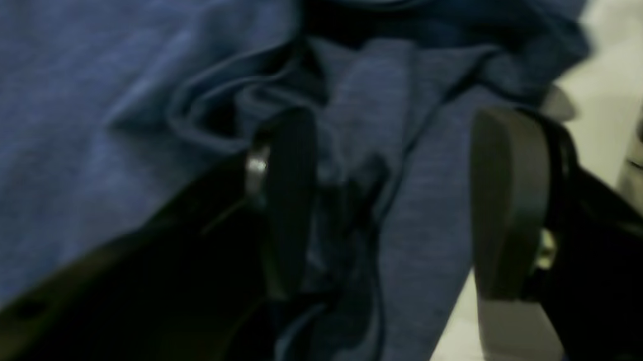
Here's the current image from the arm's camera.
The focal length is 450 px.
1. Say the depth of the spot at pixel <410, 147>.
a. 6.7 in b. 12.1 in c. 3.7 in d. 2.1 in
a
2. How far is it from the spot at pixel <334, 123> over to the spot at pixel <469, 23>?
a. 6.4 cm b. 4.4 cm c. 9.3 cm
a
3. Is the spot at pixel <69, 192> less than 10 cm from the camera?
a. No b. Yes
a
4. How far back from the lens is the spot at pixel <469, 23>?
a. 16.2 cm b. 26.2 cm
a
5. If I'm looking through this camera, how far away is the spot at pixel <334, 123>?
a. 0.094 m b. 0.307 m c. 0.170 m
c
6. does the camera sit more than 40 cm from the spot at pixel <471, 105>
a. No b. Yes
a
